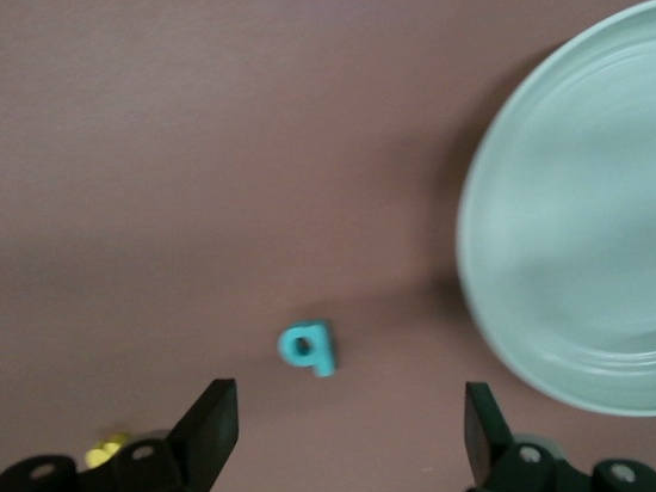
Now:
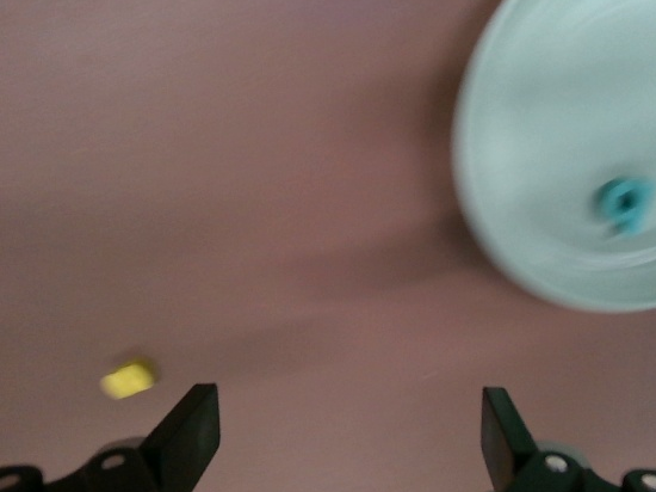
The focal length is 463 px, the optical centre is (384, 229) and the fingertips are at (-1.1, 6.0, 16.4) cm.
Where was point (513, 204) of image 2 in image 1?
[507, 277]
